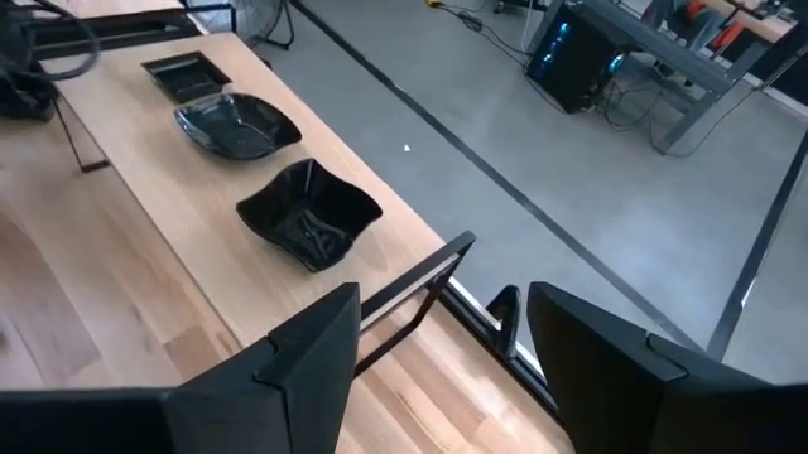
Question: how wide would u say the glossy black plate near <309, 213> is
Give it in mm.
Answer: From the image, the width of the glossy black plate near <309, 213> is estimated at 86 mm.

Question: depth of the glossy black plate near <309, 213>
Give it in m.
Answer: The camera sees the glossy black plate near <309, 213> at a depth of 0.350 m.

